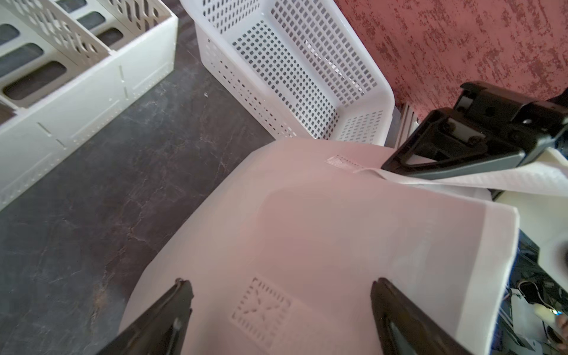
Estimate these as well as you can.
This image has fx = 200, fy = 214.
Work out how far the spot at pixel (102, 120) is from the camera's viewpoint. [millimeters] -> 228 mm, roughly.
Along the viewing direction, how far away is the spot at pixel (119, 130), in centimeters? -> 24.6 cm from the camera.
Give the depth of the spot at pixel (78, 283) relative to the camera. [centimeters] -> Roughly 20.3 cm.
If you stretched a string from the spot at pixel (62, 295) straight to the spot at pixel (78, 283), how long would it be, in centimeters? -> The distance is about 1.3 cm.
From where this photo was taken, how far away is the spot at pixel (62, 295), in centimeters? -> Somewhere near 19.6 cm.
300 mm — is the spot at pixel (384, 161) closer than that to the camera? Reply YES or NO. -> YES
